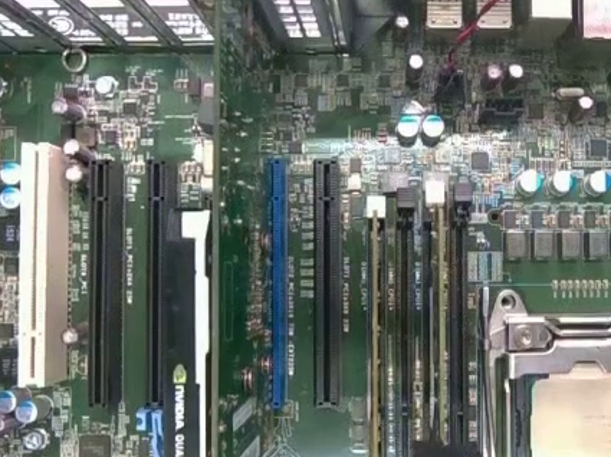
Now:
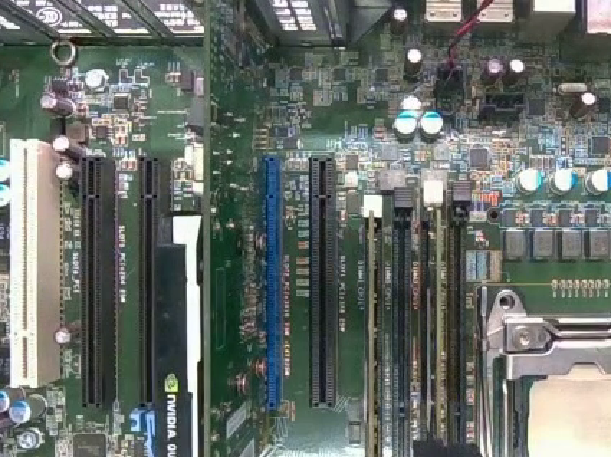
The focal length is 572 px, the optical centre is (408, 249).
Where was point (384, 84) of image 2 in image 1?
[386, 89]
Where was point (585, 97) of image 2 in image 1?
[583, 100]
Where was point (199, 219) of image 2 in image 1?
[208, 213]
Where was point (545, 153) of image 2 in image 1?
[544, 155]
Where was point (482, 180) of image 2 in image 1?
[483, 182]
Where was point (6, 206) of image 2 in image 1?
[16, 208]
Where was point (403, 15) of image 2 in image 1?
[405, 22]
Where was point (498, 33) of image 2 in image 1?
[497, 40]
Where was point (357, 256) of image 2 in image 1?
[360, 257]
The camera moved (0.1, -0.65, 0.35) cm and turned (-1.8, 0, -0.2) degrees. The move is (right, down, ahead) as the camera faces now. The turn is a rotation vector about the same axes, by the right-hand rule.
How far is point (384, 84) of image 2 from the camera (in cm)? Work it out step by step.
In image 1: (386, 89)
Lens distortion: small
Corrected for the turn = (386, 89) rotated by (1.8, 0, 0.2) degrees = (386, 69)
Parallax in y = 69 - 84 = -15 px
Pixels from centre = 69 - 249 = -180 px
Depth = (focal length * move down - pixels from centre * move ahead) / parallax = (572 * (-0.65) - (-180) * 0.35) / (-15) = (-371.8 - (-63)) / (-15) = -308.8 / (-15) = 20.6 cm
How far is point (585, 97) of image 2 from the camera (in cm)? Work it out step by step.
In image 1: (583, 100)
Lens distortion: small
Corrected for the turn = (583, 100) rotated by (1.8, 0, 0.2) degrees = (585, 81)
Parallax in y = 81 - 97 = -16 px
Pixels from centre = 81 - 249 = -168 px
Depth = (focal length * move down - pixels from centre * move ahead) / parallax = (572 * (-0.65) - (-168) * 0.35) / (-16) = (-371.8 - (-58.8)) / (-16) = -313 / (-16) = 19.6 cm
